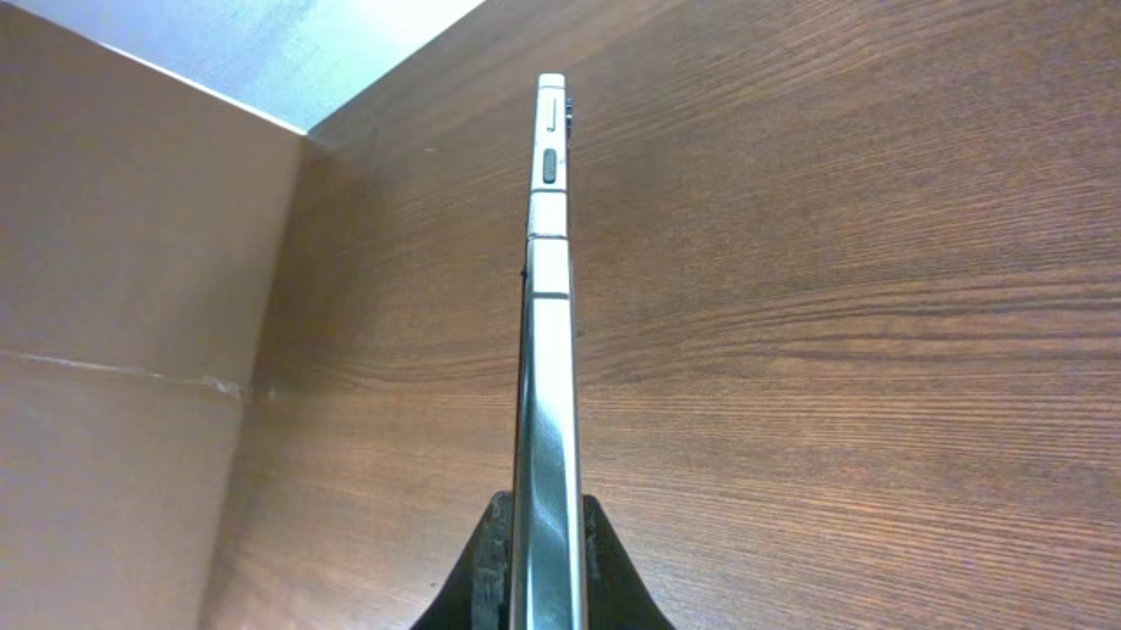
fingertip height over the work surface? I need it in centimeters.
22.0 cm
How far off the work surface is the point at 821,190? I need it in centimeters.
0.0 cm
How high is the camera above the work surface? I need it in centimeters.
29.4 cm
